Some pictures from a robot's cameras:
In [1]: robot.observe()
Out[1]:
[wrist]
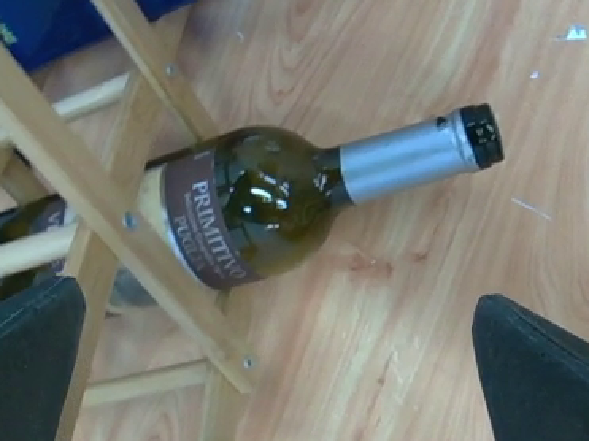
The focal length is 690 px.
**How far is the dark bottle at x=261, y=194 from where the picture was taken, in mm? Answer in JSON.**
{"estimate_mm": 307}

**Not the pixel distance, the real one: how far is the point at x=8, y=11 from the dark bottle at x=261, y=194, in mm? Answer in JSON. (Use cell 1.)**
{"estimate_mm": 184}

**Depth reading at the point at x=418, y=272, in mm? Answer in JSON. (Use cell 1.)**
{"estimate_mm": 392}

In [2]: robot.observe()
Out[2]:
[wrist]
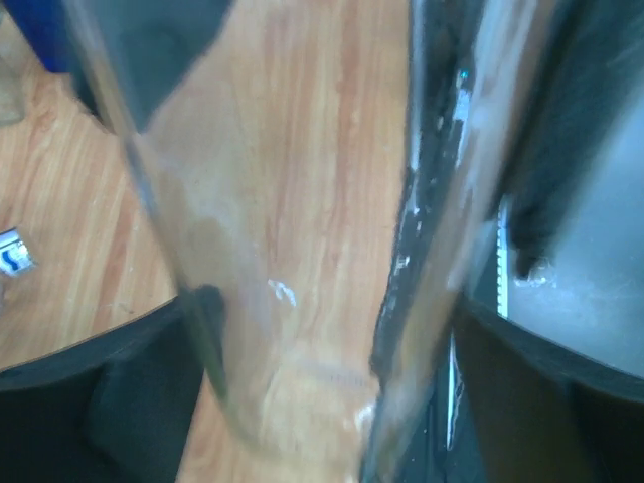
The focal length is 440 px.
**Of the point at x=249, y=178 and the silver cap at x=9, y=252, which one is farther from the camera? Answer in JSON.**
{"estimate": "point at x=249, y=178"}

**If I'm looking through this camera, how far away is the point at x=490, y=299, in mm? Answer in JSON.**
{"estimate_mm": 468}

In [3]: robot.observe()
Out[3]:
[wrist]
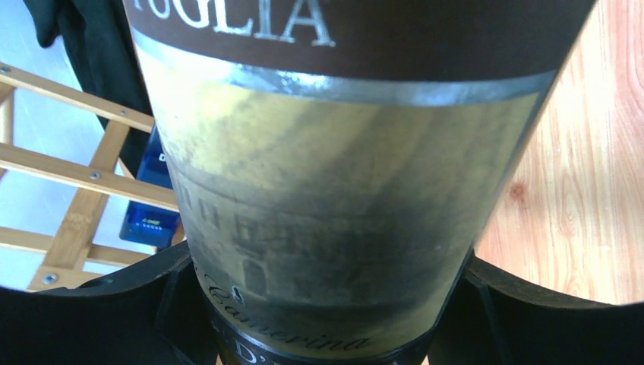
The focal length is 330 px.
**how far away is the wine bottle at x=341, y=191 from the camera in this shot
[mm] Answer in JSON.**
{"estimate_mm": 52}

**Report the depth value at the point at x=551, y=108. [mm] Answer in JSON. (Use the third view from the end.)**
{"estimate_mm": 365}

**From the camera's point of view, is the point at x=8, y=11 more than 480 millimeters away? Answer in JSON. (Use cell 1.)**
{"estimate": false}

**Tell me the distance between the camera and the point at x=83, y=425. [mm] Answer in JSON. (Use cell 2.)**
{"estimate_mm": 74}

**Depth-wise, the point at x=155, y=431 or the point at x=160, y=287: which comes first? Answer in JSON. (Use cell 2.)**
{"estimate": "point at x=155, y=431"}

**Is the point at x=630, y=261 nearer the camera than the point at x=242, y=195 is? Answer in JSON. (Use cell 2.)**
{"estimate": false}

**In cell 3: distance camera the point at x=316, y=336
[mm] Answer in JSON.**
{"estimate_mm": 71}

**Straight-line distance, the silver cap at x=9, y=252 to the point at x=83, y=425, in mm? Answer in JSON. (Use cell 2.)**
{"estimate_mm": 299}

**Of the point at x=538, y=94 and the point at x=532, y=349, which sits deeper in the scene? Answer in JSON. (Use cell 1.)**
{"estimate": "point at x=538, y=94"}

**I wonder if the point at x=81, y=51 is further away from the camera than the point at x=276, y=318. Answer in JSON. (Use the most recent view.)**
{"estimate": true}

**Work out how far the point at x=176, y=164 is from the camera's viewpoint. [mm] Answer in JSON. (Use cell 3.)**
{"estimate_mm": 63}

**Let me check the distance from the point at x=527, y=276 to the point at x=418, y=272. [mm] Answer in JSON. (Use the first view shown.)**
{"estimate_mm": 59}

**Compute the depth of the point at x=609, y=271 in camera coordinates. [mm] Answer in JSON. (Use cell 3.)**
{"estimate_mm": 259}

